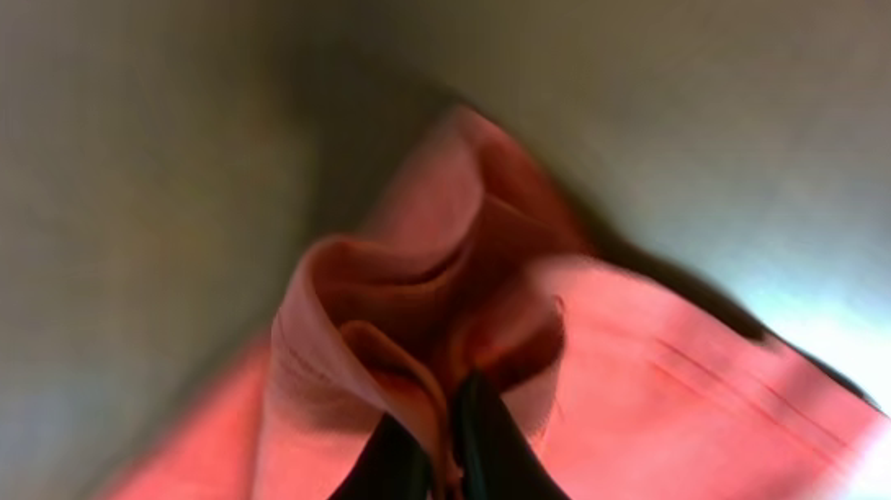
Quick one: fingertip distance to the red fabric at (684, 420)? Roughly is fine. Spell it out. Nine centimetres.
